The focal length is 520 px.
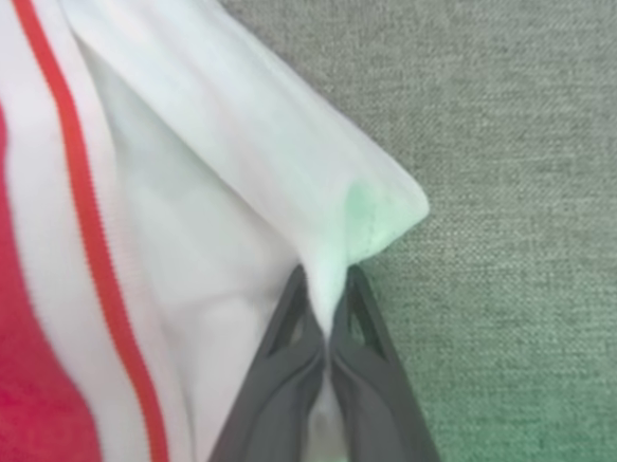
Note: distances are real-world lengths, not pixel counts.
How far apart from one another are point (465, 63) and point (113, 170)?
0.07 m

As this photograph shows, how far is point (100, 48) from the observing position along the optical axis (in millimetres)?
103

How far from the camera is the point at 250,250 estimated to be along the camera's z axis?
0.318 ft

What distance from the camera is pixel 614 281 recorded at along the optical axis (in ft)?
0.31

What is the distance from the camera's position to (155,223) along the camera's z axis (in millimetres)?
99

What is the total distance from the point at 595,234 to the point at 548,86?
0.03 meters

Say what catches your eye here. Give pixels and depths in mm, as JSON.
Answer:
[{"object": "white sleeve", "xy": [237, 154], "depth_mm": 96}]

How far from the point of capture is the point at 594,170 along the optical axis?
98 mm

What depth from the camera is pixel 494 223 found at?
98mm

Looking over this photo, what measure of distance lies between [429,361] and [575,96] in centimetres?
5.8

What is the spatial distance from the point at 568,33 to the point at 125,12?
9.0 cm

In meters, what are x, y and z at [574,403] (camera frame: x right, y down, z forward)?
(0.047, 0.030, 0.094)

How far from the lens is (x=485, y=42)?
0.338 ft

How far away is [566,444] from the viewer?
0.09 metres

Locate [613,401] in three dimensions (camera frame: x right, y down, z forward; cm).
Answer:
(5.4, 3.0, 9.4)
